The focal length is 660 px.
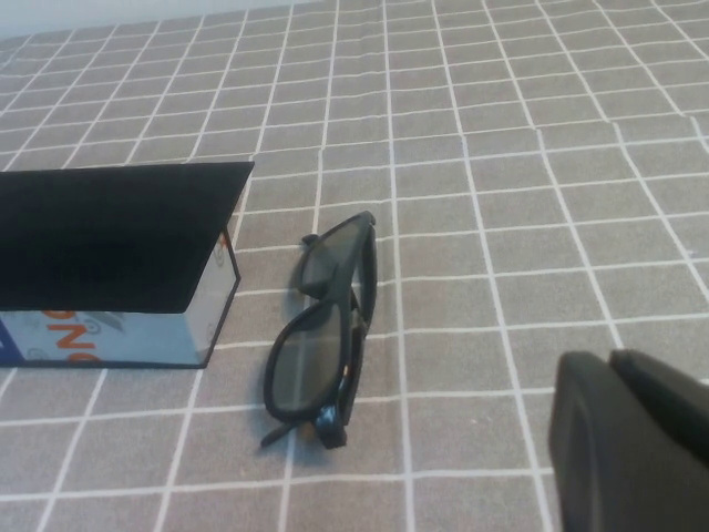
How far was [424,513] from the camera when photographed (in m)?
0.255

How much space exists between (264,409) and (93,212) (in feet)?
0.526

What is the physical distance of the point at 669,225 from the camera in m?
0.376

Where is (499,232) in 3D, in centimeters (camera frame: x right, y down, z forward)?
(8.9, -2.4, 38.7)

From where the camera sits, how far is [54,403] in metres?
0.316

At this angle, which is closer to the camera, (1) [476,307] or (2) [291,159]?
(1) [476,307]

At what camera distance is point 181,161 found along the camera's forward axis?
0.488 meters

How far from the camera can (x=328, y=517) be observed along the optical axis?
257mm

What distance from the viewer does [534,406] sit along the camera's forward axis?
11.40 inches

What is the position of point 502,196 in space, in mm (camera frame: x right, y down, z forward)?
(97, -48, 413)

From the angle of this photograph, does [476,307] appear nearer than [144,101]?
Yes

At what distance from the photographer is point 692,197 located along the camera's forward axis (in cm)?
39.4

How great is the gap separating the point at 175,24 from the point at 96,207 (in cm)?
40.8

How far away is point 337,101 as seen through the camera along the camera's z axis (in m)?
0.538

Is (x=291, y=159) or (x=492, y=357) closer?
(x=492, y=357)

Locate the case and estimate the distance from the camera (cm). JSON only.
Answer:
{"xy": [112, 338], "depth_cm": 31.9}

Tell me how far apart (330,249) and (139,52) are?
420 mm

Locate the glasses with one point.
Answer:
(322, 334)

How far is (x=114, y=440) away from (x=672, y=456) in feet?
0.858
